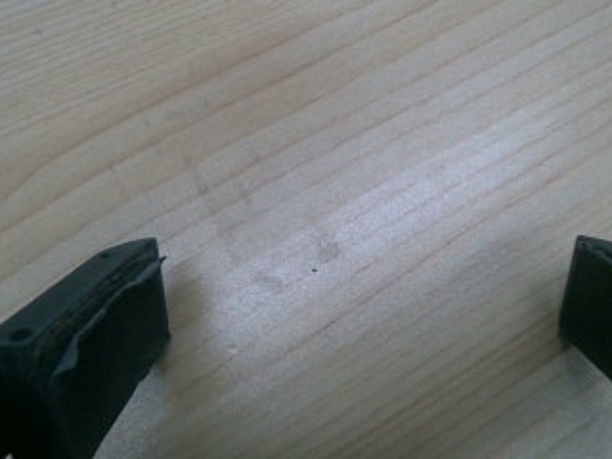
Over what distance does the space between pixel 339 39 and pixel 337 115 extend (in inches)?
1.02

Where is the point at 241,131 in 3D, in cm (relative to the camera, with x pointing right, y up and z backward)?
(-1.7, 2.7, -11.3)

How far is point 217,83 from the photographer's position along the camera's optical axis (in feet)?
0.387

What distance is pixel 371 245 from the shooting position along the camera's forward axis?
103mm

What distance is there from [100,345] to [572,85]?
13.3cm

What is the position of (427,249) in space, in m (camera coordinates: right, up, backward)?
(0.030, -0.005, -0.102)

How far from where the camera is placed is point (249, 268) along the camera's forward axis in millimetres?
102

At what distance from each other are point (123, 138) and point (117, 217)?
0.023 meters

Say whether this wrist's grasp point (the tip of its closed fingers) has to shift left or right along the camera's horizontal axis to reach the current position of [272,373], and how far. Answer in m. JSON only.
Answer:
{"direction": "left", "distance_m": 0.022}

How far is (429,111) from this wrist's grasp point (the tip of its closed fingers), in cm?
4.4

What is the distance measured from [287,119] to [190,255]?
0.147 ft

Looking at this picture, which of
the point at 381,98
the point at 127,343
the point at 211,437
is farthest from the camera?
the point at 381,98

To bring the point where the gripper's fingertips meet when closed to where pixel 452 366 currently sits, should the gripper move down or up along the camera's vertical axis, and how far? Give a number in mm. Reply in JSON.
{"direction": "down", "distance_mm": 25}

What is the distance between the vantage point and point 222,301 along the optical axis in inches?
3.96

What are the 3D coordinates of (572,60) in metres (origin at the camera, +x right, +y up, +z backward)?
(0.078, 0.049, -0.117)

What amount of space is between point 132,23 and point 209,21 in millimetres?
23

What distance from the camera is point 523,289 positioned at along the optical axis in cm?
9.9

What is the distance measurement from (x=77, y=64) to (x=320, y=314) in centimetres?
10.0

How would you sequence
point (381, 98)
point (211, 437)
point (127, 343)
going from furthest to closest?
point (381, 98) > point (211, 437) > point (127, 343)

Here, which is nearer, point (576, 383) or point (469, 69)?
point (576, 383)

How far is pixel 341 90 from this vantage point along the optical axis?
11.6 cm

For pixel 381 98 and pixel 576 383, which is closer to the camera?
pixel 576 383

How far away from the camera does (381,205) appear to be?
10.6cm

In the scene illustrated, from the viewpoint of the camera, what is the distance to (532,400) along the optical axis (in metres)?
0.092

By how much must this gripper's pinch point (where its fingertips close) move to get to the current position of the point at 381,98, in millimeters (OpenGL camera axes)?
(7, 43, -3)

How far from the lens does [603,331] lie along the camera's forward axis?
7.6cm

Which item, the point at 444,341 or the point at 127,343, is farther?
the point at 444,341
